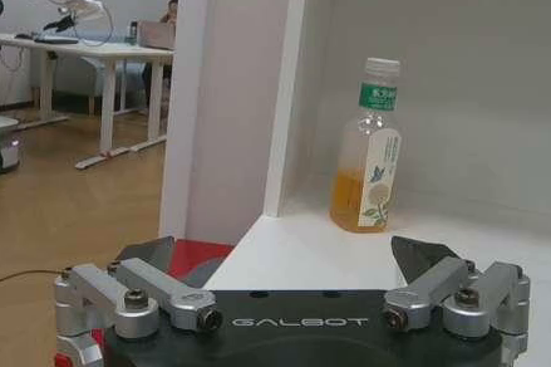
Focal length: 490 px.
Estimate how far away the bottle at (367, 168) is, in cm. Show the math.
True span ≈ 20.1 cm
Edges: (355, 232), (389, 60)
Span in pixels = √((389 − 355)² + (232 − 60)²) = 175 px
Depth = focal length × true span / span in pixels = 490 × 20.1 / 175 = 56.3 cm
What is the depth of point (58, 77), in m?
4.401
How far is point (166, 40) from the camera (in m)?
4.293
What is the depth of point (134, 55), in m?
3.322
